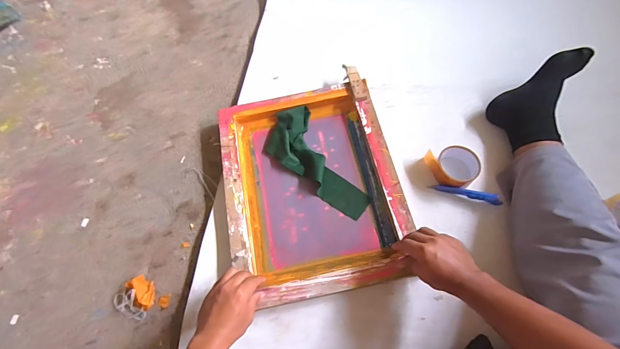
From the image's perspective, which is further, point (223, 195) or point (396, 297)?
point (223, 195)

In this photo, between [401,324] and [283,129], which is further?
[283,129]

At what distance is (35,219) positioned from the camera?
0.721 metres

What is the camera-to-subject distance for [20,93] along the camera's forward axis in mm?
889

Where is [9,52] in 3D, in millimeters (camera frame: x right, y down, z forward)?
(-906, -367, 951)

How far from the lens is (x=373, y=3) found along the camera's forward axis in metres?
0.866

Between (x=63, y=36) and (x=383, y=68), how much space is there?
0.967 metres

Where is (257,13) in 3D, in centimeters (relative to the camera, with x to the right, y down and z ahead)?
(-15.9, -49.0, 96.1)

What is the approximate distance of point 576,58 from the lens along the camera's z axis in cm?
66.7

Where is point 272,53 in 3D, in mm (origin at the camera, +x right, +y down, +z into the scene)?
(-105, -336, 880)

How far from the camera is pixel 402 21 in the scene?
2.717 ft

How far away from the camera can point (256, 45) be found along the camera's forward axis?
902mm

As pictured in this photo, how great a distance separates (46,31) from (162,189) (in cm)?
71.0

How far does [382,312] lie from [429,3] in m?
0.766

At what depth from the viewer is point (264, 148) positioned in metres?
0.745

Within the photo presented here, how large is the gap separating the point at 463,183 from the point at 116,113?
86.9 cm

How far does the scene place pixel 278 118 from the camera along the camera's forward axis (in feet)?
2.401

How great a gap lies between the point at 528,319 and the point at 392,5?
2.556ft

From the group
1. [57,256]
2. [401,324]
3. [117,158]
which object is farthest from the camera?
[117,158]

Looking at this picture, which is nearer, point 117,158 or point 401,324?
point 401,324

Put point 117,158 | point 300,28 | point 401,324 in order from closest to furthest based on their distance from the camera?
1. point 401,324
2. point 117,158
3. point 300,28

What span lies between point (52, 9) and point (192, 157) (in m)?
0.766

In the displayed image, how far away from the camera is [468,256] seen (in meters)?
0.513
